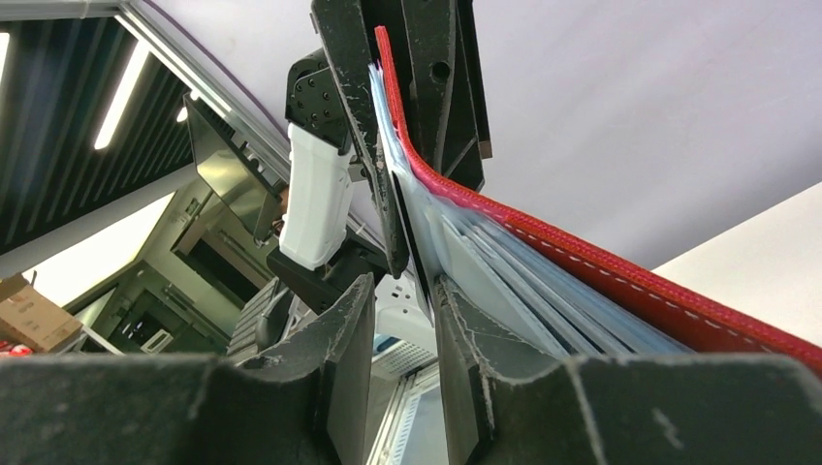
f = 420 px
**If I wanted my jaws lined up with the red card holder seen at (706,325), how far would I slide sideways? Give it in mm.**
It comes to 70 mm to the right.

